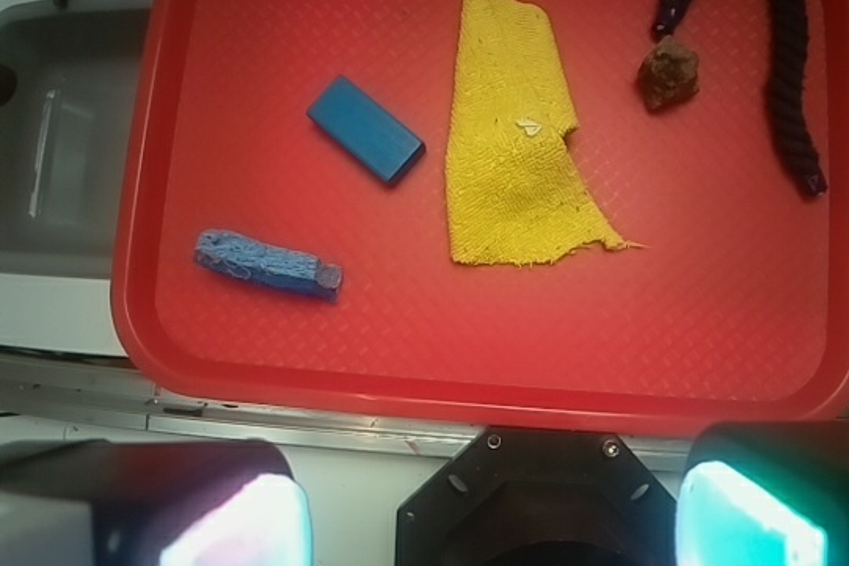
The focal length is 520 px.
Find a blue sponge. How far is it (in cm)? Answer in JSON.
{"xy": [264, 261], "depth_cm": 27.2}
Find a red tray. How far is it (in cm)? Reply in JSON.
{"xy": [156, 132], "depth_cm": 28.7}
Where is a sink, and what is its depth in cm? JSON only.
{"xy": [65, 132], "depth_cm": 30.0}
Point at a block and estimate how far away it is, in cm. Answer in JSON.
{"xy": [366, 129], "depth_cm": 28.2}
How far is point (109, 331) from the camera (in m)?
0.290
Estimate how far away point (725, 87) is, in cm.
28.9
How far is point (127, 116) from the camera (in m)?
0.301
